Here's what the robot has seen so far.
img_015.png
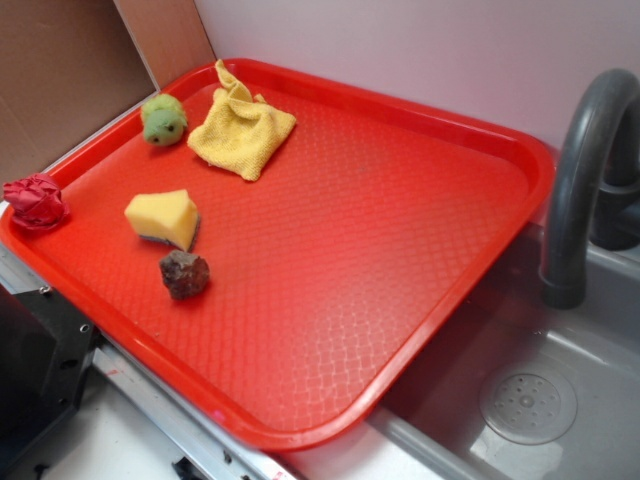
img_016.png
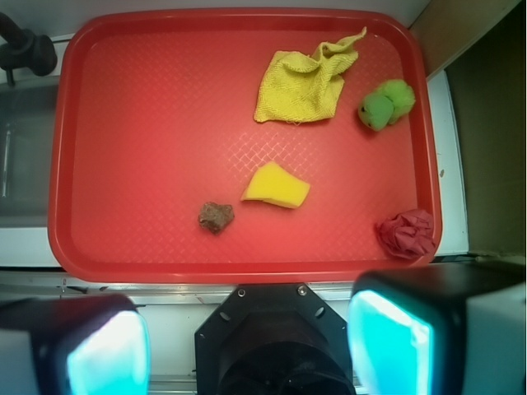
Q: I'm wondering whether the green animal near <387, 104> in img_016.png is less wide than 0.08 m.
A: yes
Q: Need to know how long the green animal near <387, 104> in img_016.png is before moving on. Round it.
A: 0.06 m
